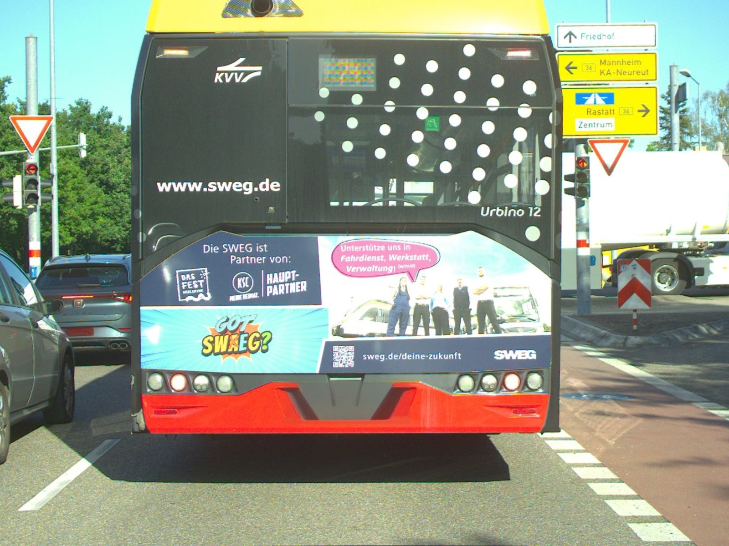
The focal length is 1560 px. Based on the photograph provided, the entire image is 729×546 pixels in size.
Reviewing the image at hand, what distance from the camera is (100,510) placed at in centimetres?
903

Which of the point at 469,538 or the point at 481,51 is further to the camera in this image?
the point at 481,51

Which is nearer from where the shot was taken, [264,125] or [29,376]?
[264,125]

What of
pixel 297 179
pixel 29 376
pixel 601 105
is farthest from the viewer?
pixel 601 105

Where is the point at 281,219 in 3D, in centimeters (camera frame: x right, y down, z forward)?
(-48, -31, 901)

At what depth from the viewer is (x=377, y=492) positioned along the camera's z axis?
9.65 metres

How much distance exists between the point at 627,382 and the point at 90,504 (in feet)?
30.1

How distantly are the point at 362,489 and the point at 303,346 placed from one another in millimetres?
1026

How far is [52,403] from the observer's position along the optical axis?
1277 centimetres

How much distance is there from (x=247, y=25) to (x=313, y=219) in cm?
118

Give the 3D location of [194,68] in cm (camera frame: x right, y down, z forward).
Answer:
(-99, -118, 908)

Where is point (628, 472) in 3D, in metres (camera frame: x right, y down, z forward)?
(1.78, 1.34, 10.49)

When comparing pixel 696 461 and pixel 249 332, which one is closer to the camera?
pixel 249 332

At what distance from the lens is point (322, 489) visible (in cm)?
979

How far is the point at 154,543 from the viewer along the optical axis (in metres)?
8.01

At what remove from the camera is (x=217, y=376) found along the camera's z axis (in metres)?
9.14

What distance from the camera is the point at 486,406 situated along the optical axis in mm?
9141

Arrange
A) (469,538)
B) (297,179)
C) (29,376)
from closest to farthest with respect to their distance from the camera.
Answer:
(469,538) → (297,179) → (29,376)

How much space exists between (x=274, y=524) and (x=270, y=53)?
2.67m

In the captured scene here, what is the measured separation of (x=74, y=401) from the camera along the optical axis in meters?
13.3

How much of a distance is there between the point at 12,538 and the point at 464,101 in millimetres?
3451

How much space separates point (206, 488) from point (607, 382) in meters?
8.25

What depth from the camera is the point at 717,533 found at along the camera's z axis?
8.33 meters
